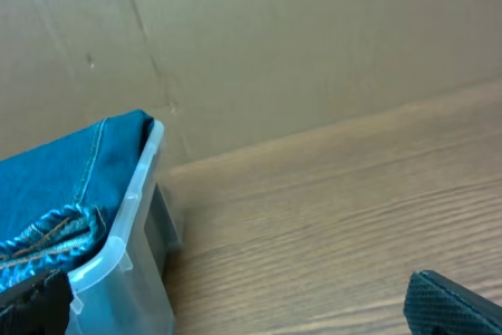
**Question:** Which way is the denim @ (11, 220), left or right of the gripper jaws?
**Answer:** Left, as far as I can tell.

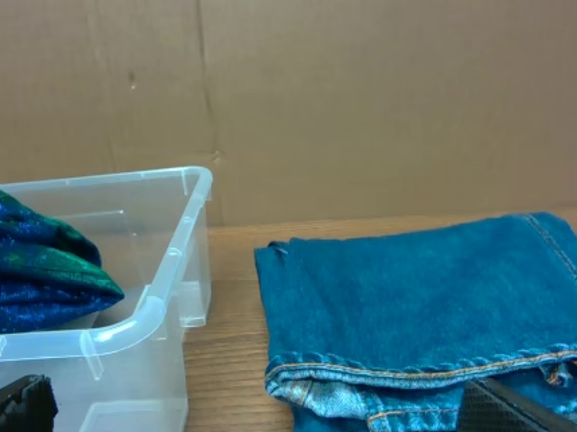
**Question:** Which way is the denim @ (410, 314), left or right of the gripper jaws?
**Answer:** Right, as far as I can tell.

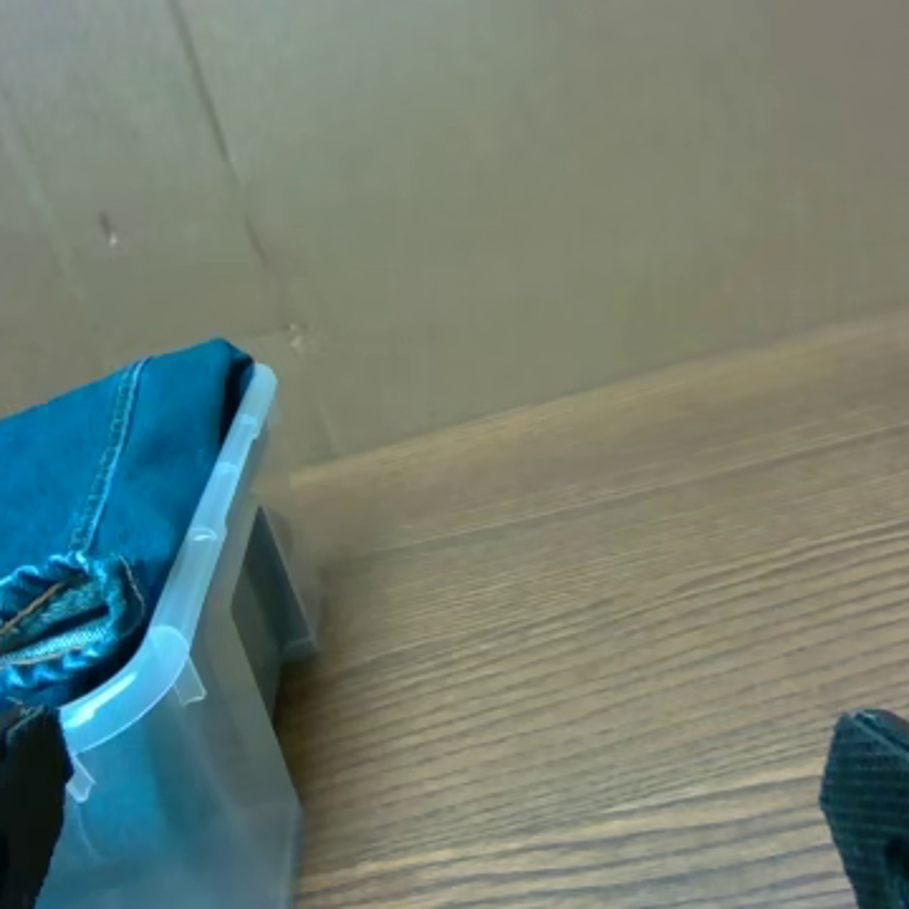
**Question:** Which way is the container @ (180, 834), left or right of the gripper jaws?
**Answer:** Left, as far as I can tell.

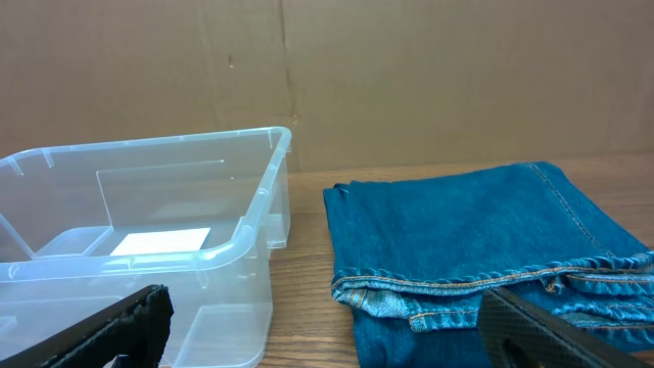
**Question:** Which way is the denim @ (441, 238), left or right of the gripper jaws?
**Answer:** Right, as far as I can tell.

